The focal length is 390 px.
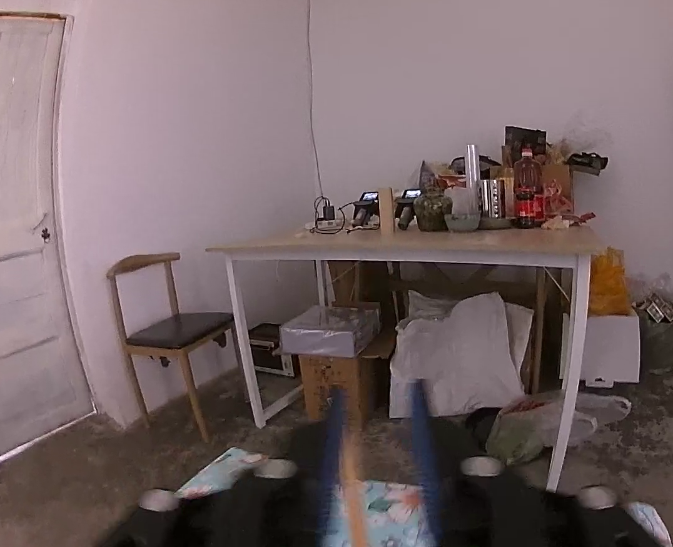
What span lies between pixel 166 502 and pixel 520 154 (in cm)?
179.5

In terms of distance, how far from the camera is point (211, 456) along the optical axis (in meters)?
1.243

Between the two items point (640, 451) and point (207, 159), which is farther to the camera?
point (207, 159)

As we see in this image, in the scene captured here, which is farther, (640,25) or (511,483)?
(640,25)

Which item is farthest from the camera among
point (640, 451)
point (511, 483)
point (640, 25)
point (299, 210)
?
point (299, 210)

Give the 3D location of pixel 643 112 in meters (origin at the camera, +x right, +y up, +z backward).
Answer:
(1.571, 0.902, -1.412)

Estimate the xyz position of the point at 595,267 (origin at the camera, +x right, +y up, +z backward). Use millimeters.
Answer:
(1213, 51, -1524)

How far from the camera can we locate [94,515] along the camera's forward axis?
87.9 centimetres

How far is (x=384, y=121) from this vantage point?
2270 millimetres

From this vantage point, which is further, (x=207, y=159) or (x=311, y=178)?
(x=311, y=178)

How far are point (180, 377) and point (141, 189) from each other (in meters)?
0.906

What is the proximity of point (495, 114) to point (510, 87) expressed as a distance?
0.630ft

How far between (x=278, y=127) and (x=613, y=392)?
7.697 ft

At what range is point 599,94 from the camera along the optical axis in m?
1.535

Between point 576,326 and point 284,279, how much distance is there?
5.968 ft

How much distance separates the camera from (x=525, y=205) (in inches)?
45.81

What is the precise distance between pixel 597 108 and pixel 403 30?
127.8cm

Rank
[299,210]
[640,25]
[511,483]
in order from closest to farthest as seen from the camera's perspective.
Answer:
[511,483]
[640,25]
[299,210]

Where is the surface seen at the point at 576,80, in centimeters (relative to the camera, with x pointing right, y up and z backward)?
(125.5, 108.3, -159.0)

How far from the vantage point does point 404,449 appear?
1.215m

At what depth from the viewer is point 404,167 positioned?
223.5 centimetres

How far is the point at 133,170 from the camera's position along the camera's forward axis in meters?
1.547

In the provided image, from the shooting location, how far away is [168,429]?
4.690 feet
